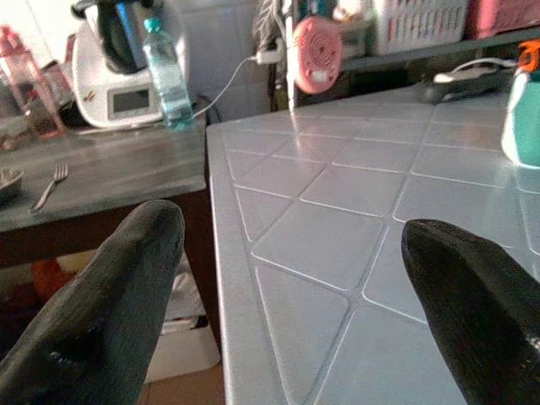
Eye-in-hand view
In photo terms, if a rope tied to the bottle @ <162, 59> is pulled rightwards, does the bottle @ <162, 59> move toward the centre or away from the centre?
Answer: toward the centre
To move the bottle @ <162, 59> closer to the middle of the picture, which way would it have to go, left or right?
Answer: right
